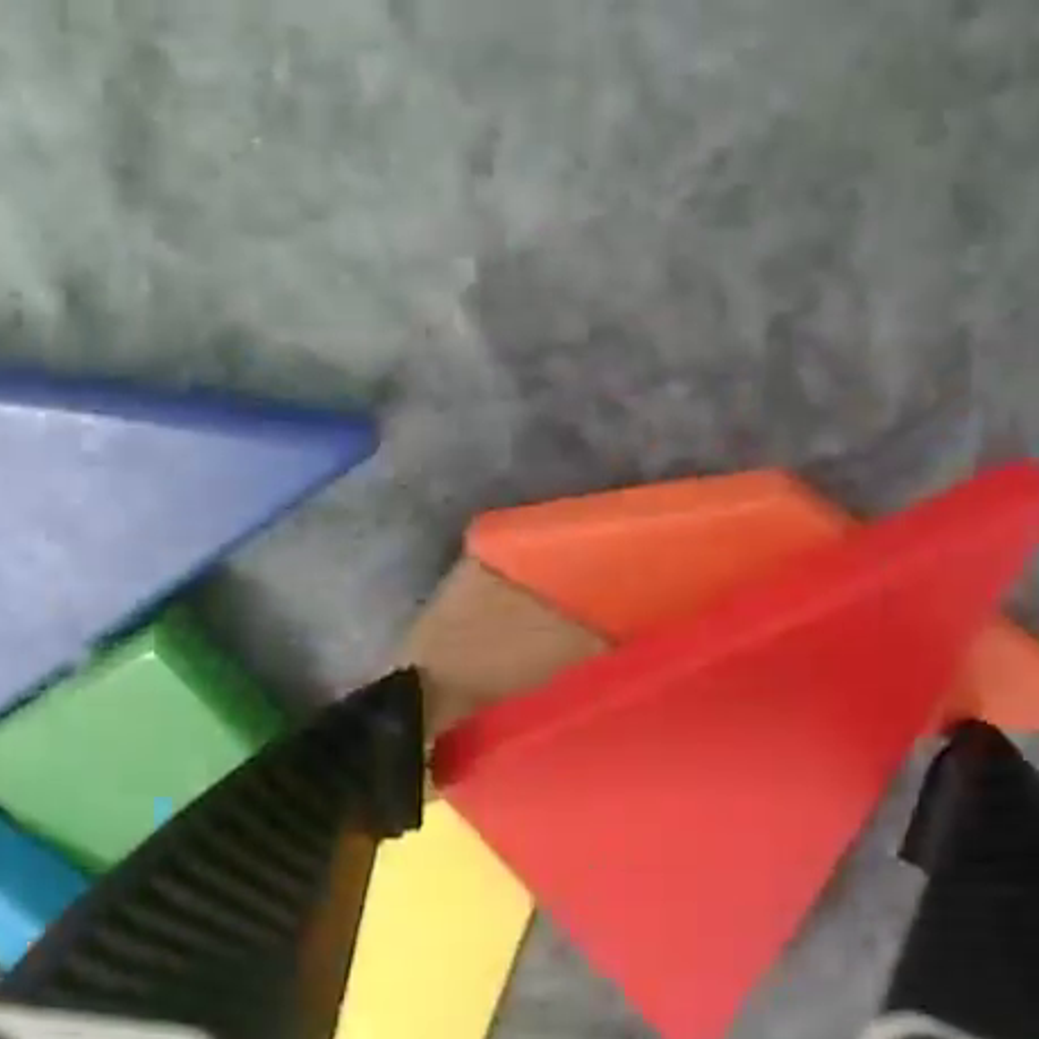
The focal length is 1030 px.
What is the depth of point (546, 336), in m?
0.108
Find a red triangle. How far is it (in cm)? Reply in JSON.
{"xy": [752, 748], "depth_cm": 11.2}
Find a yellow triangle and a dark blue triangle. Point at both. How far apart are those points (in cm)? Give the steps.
Yellow triangle: pixel (426, 949), depth ≈ 14.0 cm
Dark blue triangle: pixel (73, 510), depth ≈ 11.0 cm
Gap in the image plane ≈ 6.9 cm
Depth gap = 14.0 − 11.0 = 3.0 cm
Distance = √(gap in the image plane² + depth gap²) = √(6.9² + 3.0²) = 7.5 cm
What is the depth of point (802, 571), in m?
0.109
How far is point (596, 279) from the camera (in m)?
0.105
